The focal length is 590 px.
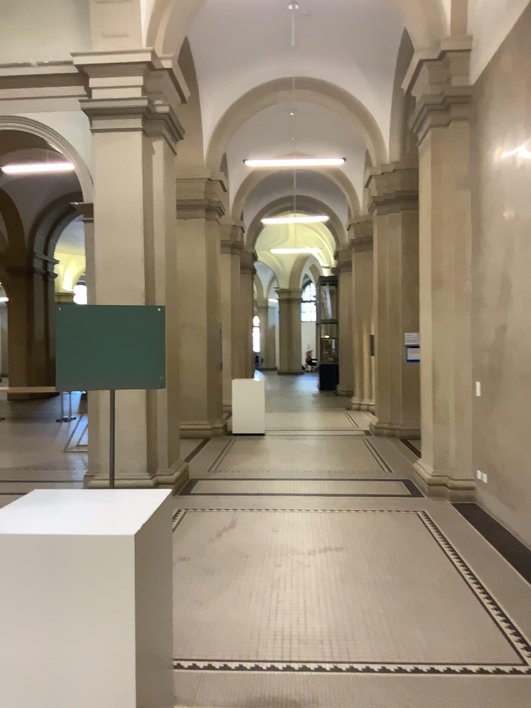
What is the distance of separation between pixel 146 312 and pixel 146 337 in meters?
0.13

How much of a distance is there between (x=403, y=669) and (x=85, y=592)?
1734 mm

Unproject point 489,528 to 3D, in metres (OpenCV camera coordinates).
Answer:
(1.88, 1.52, 4.92)

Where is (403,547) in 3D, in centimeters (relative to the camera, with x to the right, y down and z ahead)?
(108, 156, 455)

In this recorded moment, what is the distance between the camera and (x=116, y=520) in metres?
2.08

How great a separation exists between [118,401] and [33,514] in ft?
2.59

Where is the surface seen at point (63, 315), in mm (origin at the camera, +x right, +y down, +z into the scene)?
(-937, -145, 2750)

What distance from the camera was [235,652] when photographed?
3.06 m

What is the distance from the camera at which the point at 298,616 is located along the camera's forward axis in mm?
3455

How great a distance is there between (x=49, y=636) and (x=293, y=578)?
2.32m

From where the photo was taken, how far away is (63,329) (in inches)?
108

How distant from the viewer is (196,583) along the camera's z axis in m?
3.92

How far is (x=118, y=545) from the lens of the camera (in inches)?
77.7

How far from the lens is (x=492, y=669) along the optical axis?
2.86m

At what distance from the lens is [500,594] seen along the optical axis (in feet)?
12.2

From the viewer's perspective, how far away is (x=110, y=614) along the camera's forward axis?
196cm
